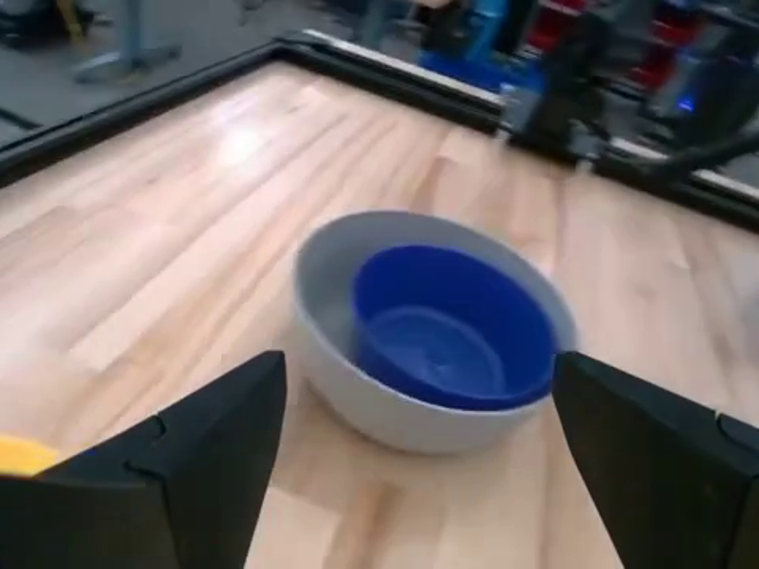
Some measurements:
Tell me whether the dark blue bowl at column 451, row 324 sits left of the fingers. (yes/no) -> no
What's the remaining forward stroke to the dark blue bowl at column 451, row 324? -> 8.5 inches
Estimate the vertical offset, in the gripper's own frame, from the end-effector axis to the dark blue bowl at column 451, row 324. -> down: 3.3 inches
